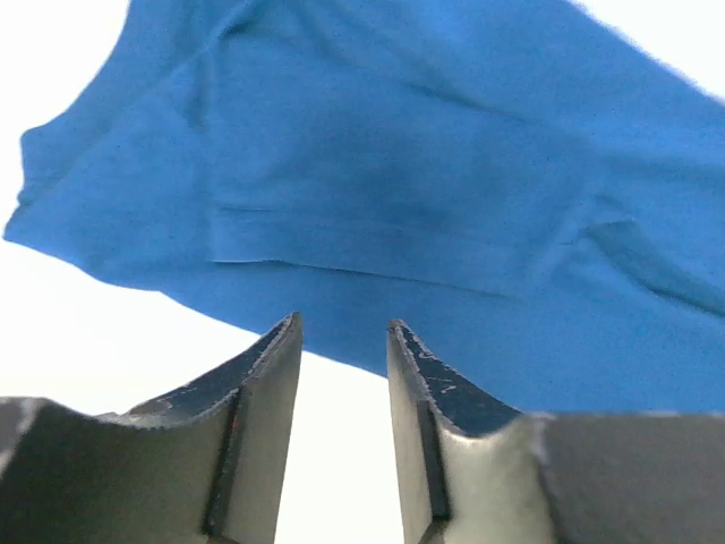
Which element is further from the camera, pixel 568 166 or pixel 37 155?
pixel 568 166

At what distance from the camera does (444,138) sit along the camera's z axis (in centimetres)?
21.3

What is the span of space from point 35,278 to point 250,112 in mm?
126

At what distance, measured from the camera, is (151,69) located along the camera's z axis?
7.61 inches

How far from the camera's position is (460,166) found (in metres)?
0.217

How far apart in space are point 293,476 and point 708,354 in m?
0.244

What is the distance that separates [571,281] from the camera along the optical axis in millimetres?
233

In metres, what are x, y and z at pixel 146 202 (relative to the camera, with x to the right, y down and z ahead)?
(-0.098, -0.033, 0.203)

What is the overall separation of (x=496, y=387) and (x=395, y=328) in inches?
5.10

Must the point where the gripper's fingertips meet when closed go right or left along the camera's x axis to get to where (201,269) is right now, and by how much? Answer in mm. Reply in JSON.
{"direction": "left", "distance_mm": 70}

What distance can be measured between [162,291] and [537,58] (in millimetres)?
214

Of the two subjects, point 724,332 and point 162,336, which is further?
point 724,332

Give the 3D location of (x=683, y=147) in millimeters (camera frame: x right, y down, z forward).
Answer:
(171, -67, 232)

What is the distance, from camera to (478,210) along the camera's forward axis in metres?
0.221

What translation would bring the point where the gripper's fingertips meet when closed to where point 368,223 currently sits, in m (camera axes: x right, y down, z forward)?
(0.010, -0.042, 0.062)

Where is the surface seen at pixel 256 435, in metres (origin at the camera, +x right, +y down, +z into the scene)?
(-0.021, 0.032, 0.088)

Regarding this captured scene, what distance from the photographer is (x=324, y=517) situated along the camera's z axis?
0.795 ft

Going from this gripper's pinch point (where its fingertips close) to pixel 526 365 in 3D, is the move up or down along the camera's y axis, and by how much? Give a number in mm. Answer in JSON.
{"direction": "down", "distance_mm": 31}

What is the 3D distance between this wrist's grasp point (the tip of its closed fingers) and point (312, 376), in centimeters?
8.8

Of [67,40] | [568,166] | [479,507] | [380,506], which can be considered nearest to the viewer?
[479,507]

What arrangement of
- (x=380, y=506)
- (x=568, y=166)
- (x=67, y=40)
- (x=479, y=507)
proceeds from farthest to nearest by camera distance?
(x=380, y=506), (x=568, y=166), (x=67, y=40), (x=479, y=507)

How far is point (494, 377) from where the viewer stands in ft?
0.779

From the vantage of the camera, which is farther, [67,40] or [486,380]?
[486,380]

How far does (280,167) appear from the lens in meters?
0.203

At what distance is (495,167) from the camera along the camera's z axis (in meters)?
0.219

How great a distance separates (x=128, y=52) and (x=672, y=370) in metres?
0.323

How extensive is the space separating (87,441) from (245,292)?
17.9cm
